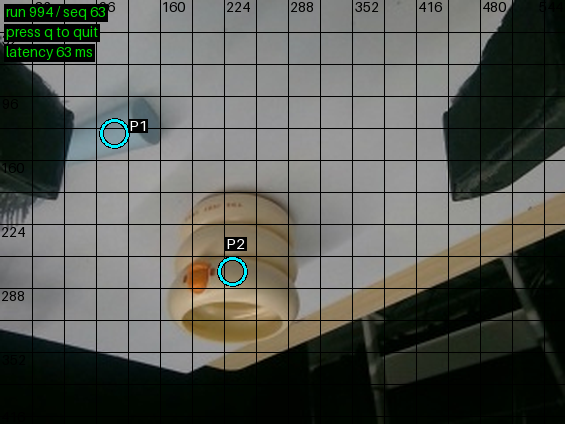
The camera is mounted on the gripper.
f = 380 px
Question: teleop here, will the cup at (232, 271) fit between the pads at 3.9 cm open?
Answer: No.

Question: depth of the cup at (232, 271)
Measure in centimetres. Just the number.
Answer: 27.2

